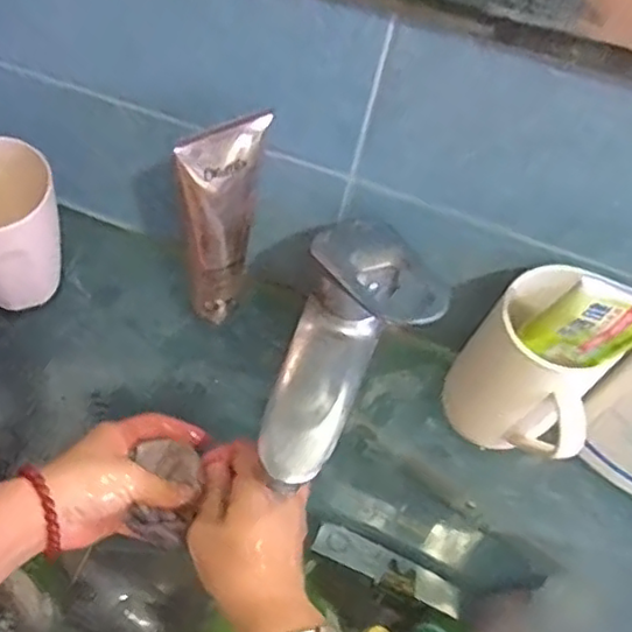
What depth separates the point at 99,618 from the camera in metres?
0.52

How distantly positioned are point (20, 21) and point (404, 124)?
0.858 ft

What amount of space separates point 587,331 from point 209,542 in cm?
23.3

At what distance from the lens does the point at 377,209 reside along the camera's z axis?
485mm

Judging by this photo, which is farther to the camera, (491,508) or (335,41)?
(491,508)

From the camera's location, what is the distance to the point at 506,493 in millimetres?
518

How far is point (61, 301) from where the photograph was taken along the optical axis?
1.737ft

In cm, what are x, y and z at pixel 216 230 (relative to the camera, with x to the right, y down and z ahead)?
(-6.6, -5.2, 47.3)

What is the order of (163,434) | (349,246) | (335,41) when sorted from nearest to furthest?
1. (335,41)
2. (349,246)
3. (163,434)

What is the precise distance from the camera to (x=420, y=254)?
50.3 centimetres

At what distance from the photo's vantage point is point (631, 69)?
1.207ft

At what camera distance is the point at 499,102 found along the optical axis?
396mm

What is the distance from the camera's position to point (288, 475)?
403 mm

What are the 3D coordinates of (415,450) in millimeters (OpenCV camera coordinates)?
(68, 98, 517)

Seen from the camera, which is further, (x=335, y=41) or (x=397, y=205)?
(x=397, y=205)

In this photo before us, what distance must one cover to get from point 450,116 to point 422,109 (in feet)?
0.05

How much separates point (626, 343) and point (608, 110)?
0.11m

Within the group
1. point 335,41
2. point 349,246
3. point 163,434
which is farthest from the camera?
point 163,434

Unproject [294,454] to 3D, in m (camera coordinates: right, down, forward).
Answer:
(-0.013, 0.080, 0.404)

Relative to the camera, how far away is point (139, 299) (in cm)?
55.0

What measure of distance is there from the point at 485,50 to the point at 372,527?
572mm

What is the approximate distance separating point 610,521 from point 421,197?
0.26 metres

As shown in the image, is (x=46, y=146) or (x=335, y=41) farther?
(x=46, y=146)
